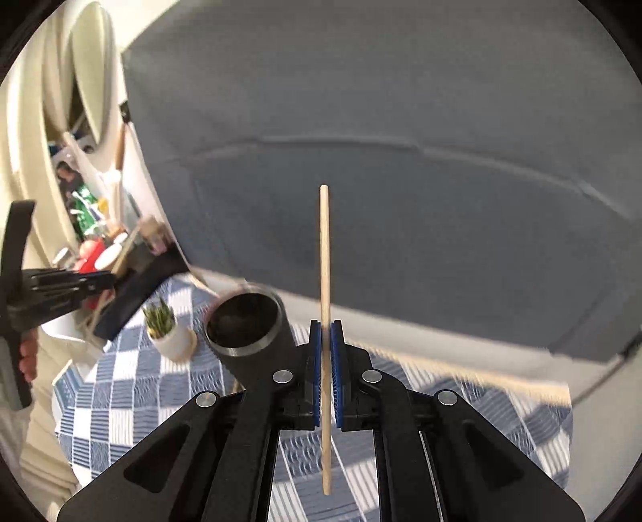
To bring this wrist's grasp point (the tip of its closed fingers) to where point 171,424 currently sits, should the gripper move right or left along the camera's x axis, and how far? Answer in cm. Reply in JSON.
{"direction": "left", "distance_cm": 4.5}

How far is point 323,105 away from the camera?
234 mm

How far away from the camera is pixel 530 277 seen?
24.3 centimetres

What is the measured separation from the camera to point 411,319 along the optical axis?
1.311 ft

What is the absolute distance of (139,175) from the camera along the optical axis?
482mm

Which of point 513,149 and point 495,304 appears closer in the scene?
point 513,149

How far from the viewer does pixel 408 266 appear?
330mm

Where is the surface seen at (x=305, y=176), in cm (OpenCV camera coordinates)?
(-1.9, -11.7, 30.7)

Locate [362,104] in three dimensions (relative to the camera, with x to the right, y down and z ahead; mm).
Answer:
(44, -171, 217)

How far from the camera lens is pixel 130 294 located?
48.6 cm

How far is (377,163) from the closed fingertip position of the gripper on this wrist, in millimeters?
208

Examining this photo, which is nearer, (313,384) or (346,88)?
(313,384)

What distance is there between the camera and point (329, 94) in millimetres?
223

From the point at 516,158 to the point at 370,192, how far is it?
0.587ft

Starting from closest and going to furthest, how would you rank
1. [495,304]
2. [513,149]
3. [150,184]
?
[513,149] → [495,304] → [150,184]

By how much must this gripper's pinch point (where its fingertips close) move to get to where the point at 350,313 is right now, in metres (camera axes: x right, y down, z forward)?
(0.056, 0.050, 0.328)

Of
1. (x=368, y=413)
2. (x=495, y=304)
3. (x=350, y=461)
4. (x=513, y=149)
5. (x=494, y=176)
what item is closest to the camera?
(x=368, y=413)

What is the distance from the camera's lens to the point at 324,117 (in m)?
0.24

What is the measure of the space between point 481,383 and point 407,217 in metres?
0.30

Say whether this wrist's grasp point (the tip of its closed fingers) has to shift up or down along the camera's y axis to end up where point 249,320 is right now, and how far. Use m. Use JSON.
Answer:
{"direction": "down", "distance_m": 0.036}

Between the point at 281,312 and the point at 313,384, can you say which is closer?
the point at 313,384

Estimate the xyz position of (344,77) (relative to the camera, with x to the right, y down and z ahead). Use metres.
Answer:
(0.025, -0.199, 0.203)

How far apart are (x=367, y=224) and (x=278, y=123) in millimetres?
174

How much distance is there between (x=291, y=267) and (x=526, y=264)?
37.9cm

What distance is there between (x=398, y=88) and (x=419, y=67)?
34 mm

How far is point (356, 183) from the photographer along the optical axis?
283mm

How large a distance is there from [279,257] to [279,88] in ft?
0.93
